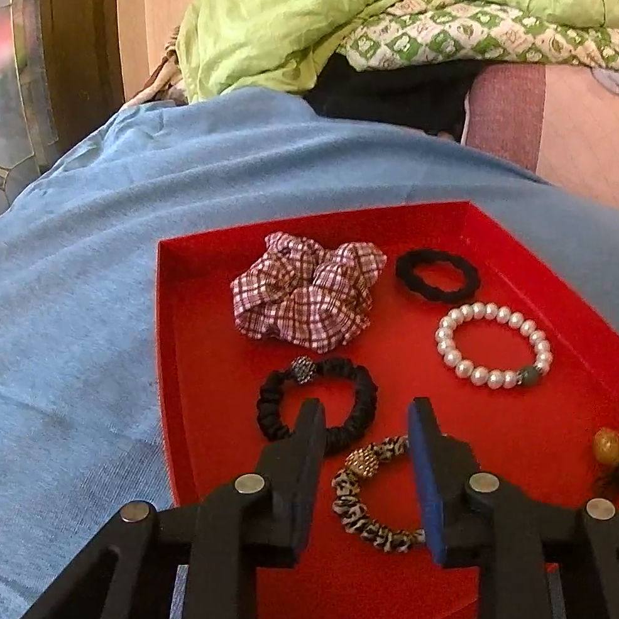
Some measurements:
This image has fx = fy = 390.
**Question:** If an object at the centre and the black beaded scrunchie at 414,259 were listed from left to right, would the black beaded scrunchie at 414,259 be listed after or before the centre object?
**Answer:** after

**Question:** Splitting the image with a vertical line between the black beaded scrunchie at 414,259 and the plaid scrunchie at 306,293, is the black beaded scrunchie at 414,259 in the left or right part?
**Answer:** right

